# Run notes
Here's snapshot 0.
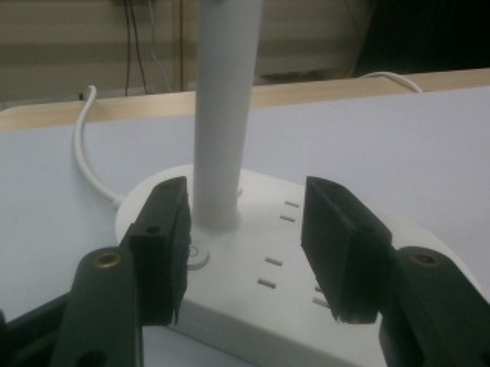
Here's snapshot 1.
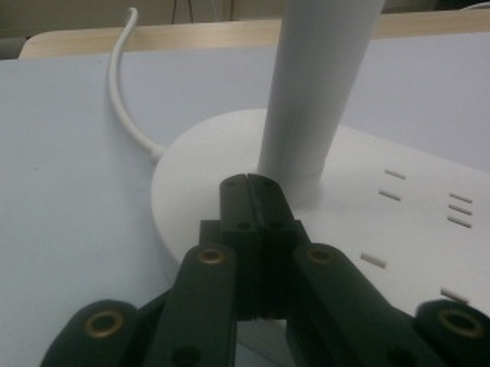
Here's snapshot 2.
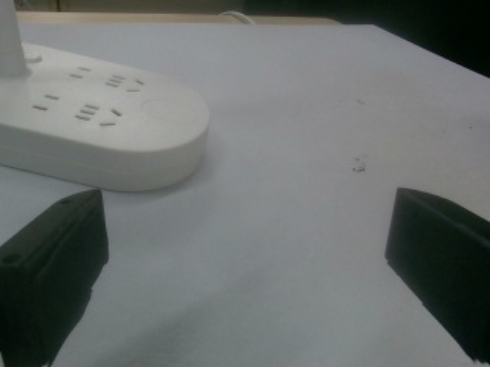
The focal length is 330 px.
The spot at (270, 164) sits 23.8 centimeters from the camera.
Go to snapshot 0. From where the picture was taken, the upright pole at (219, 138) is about 13.7 centimeters away.
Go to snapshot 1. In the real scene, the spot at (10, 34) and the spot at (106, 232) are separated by 135.6 centimeters, point to point.
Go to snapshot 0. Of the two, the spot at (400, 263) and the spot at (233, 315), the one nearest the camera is the spot at (400, 263).
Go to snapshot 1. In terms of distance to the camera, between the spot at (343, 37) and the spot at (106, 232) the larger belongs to the spot at (106, 232).
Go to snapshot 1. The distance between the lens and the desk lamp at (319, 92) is 9.0 centimeters.
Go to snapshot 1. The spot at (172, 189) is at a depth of 12.4 centimeters.
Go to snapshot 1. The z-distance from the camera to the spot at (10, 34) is 110.8 centimeters.
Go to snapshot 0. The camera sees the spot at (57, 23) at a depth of 108.4 centimeters.
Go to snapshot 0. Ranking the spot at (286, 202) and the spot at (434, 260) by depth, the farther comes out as the spot at (286, 202).
